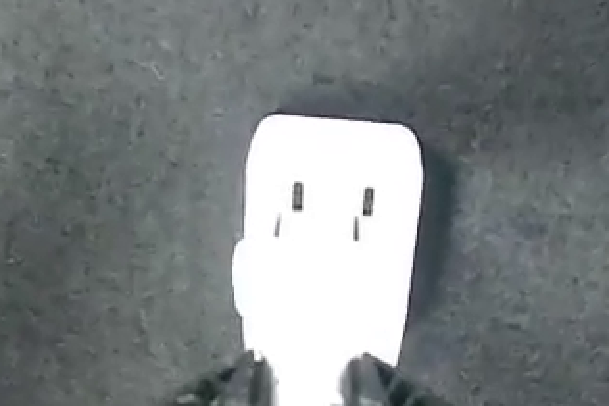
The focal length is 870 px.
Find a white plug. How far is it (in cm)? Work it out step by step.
Position in the image: (335, 185)
Opposite edges: (235, 295), (407, 316)
Span in pixels = sqrt((407 - 235)^2 + (316 - 295)^2) = 173 px
True span: about 2.9 cm
Depth = focal length * true span / span in pixels = 870 * 2.9 / 173 = 14.6 cm
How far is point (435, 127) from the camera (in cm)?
15.8
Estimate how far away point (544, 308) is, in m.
0.18
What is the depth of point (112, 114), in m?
0.16
